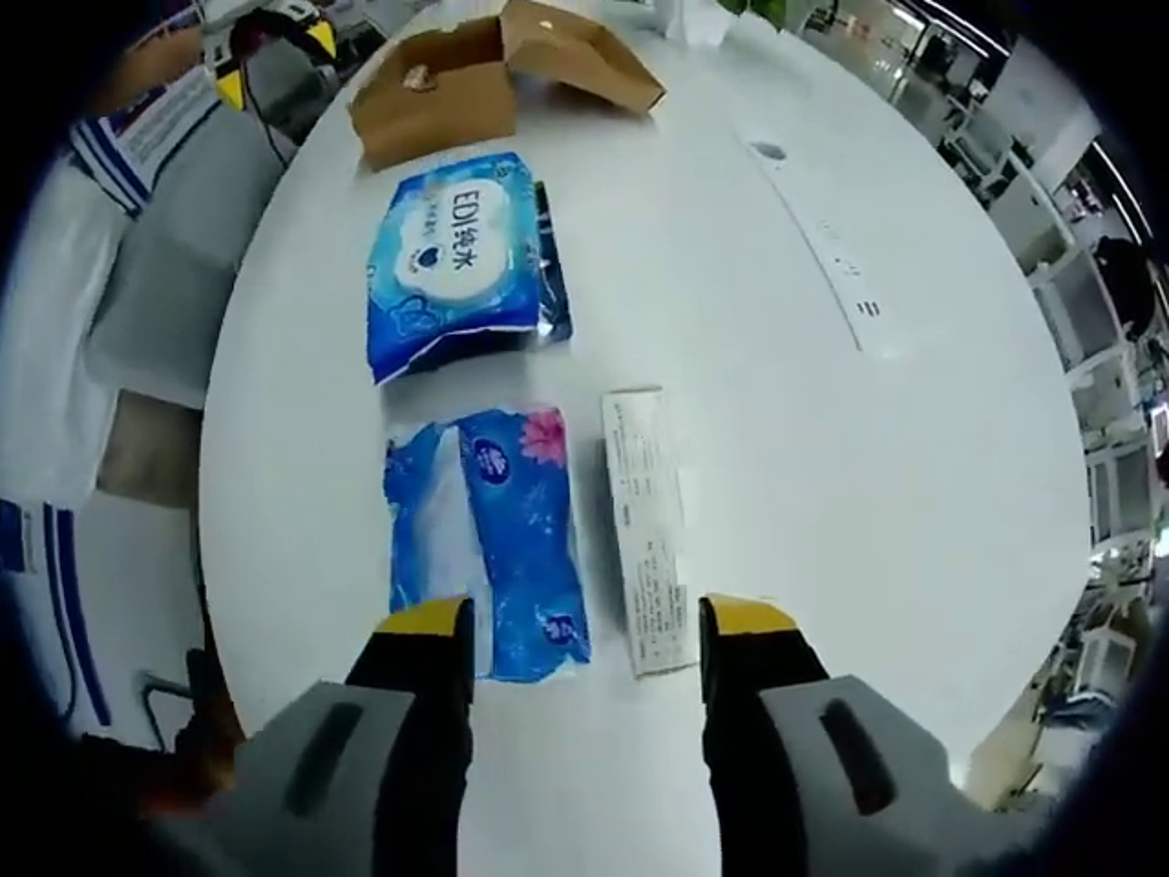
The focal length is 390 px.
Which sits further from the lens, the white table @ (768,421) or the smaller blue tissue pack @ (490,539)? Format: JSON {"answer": "white table"}
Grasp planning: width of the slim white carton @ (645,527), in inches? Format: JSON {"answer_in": 1.0}
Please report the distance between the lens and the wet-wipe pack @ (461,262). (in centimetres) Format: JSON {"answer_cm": 20.4}
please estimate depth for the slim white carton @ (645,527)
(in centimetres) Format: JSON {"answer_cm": 14.7}
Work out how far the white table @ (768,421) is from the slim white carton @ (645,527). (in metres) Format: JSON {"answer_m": 0.126}
